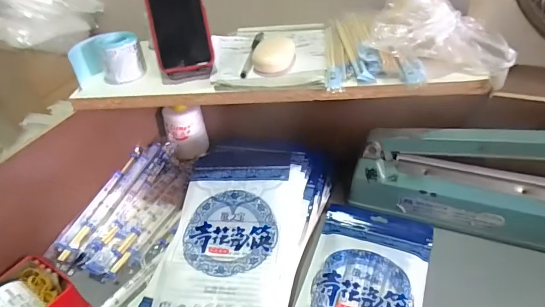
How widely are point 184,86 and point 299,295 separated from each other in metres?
0.314

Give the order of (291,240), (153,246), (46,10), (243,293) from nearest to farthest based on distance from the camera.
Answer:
(243,293), (291,240), (153,246), (46,10)

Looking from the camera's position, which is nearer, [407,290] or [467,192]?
[407,290]

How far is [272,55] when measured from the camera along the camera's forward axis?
1.814 ft

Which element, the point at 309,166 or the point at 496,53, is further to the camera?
the point at 309,166

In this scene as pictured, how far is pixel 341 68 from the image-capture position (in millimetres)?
523

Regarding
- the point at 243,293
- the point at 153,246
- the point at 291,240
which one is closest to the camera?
the point at 243,293

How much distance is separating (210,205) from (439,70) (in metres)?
0.366

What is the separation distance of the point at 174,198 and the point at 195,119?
0.151 m

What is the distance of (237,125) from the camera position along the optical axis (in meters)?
0.783

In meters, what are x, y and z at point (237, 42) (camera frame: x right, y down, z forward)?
(-0.057, -0.181, 0.626)

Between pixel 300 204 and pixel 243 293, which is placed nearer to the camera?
pixel 243 293

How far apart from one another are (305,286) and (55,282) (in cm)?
31.5

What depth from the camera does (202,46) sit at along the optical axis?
0.541 meters

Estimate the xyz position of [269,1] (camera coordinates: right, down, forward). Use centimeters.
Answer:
(-1.0, -49.2, 124.6)

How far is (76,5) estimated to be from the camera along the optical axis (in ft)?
3.658

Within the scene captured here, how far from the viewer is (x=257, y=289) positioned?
1.490 feet

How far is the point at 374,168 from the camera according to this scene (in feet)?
1.829

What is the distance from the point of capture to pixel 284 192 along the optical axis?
21.15 inches

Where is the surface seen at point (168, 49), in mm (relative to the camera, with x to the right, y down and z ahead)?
(-145, -144, 532)

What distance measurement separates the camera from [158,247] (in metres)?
0.565

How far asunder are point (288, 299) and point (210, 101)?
27.3 cm

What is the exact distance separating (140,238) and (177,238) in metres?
0.084
